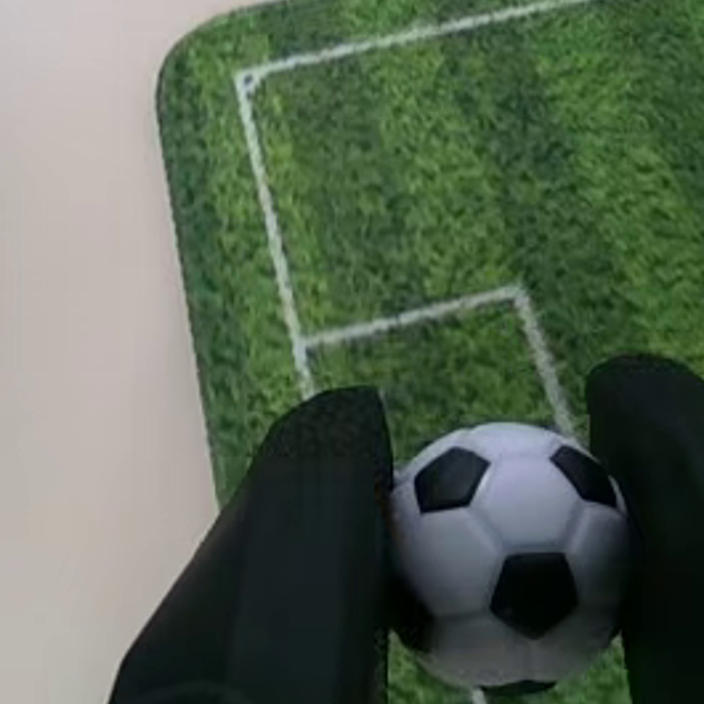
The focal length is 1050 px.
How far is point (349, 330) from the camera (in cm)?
14.2
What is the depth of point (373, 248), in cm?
14.9
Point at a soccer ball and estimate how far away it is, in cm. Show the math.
Position in the image: (511, 553)
Opposite edges: (510, 423), (510, 689)
Size in the image = 689 - 423 = 266 px
Actual size ≈ 2.1 cm
Distance = focal length × actual size / size in the image = 1050 × 2.1 / 266 = 8.3 cm
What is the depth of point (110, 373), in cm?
14.0
